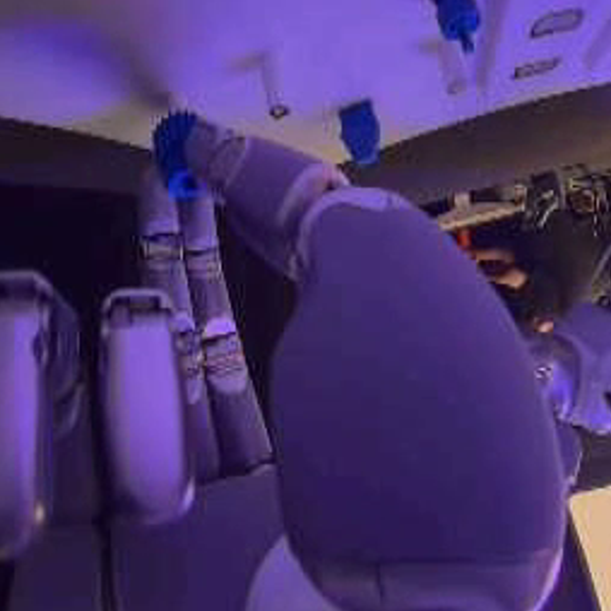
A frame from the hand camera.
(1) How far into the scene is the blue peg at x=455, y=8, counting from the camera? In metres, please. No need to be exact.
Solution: 0.08
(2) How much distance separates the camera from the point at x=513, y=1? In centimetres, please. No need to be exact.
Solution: 8
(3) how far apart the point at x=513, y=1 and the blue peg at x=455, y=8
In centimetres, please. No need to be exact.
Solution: 3
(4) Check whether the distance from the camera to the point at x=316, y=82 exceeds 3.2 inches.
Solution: Yes
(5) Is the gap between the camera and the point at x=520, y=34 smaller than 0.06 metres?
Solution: No
